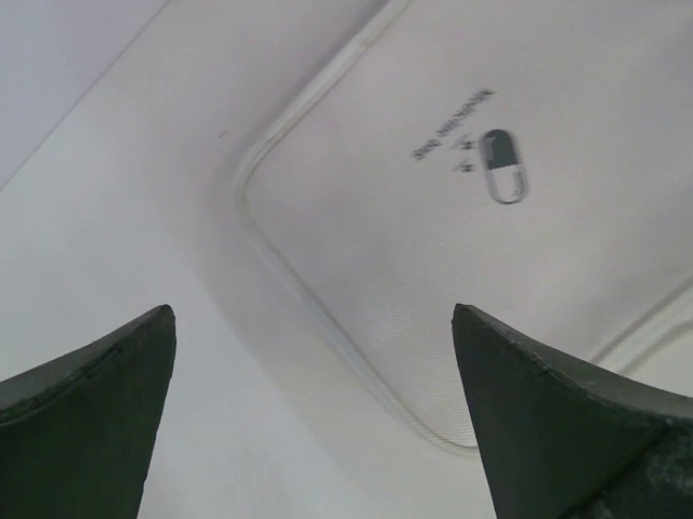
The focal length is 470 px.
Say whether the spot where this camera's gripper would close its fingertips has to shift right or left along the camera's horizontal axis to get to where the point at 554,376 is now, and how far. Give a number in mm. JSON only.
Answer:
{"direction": "right", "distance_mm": 50}

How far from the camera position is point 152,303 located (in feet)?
1.327

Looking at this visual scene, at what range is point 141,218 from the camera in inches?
16.87

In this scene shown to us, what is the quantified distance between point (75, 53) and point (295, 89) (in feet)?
0.793

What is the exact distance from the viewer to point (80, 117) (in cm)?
48.5

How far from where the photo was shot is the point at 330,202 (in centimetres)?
26.6

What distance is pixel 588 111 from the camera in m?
0.234

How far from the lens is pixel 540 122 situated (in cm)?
24.0

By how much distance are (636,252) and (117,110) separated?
18.48 inches

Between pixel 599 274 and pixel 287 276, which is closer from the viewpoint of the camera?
pixel 599 274

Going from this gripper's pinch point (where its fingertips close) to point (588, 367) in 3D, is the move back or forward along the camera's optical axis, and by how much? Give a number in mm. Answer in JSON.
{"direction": "back", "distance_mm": 51}

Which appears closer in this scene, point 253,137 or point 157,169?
point 253,137

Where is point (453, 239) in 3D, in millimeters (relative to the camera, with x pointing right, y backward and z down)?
(54, -242, -10)

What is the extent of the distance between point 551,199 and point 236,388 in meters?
0.261

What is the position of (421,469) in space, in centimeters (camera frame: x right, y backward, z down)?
(4.9, -30.7, 13.8)

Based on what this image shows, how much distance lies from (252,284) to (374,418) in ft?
0.462

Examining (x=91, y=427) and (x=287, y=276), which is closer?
(x=91, y=427)

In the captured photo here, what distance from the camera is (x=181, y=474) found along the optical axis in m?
0.361

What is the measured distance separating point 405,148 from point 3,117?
0.432 m

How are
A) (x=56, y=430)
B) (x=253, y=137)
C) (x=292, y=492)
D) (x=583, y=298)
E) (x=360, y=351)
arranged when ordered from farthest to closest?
(x=253, y=137)
(x=292, y=492)
(x=360, y=351)
(x=583, y=298)
(x=56, y=430)

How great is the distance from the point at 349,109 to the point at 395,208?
6.9 cm

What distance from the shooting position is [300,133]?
283 mm

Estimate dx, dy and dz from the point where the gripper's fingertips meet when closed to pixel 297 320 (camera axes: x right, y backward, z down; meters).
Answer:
(-0.028, -0.208, 0.028)

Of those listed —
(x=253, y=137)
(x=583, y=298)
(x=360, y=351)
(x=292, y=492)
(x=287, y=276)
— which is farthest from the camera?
(x=253, y=137)

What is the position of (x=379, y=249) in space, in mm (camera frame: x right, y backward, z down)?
(17, -253, -5)

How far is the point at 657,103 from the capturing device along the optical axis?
225 millimetres

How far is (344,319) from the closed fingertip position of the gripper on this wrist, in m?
0.104
